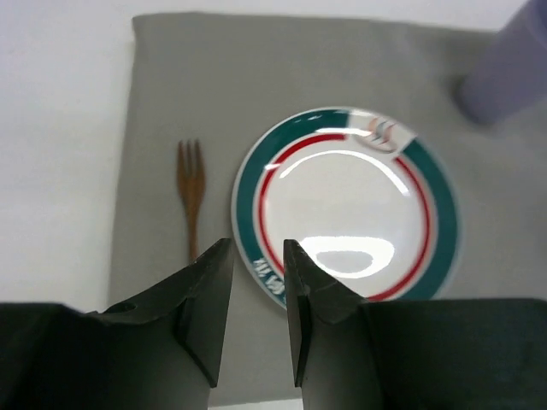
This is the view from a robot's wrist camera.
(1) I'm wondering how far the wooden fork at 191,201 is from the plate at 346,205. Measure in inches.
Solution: 5.4 in
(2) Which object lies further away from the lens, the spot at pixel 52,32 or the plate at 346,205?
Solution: the spot at pixel 52,32
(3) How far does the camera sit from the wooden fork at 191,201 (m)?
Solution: 0.281 m
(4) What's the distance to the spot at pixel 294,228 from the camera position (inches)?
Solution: 11.5 in
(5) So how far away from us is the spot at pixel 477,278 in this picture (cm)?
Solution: 29.8 cm
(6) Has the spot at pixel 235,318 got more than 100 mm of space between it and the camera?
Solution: yep
